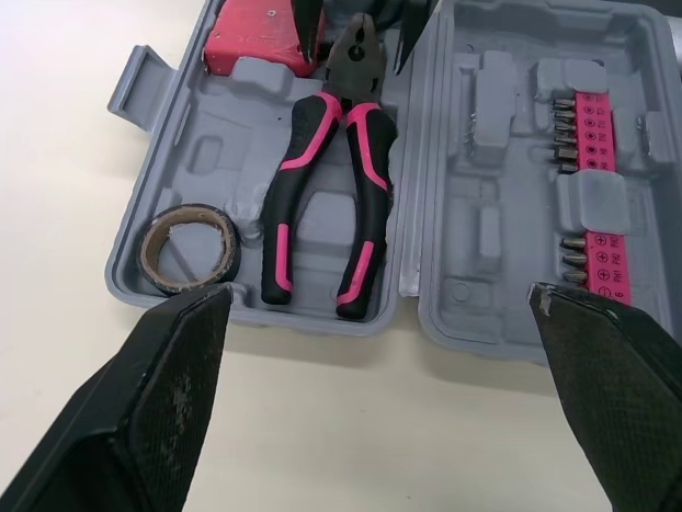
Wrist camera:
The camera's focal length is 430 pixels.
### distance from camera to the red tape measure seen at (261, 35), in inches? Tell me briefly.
The distance from the camera to the red tape measure seen at (261, 35) is 8.7 inches.

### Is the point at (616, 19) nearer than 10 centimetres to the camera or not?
no

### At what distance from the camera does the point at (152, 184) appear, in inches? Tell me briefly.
From the viewpoint of this photo, the point at (152, 184) is 7.5 inches away.

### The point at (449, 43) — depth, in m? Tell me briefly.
The point at (449, 43) is at a depth of 0.217 metres.

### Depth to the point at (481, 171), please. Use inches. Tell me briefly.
The range from the camera to the point at (481, 171) is 7.9 inches.

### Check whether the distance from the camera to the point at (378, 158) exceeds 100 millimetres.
yes

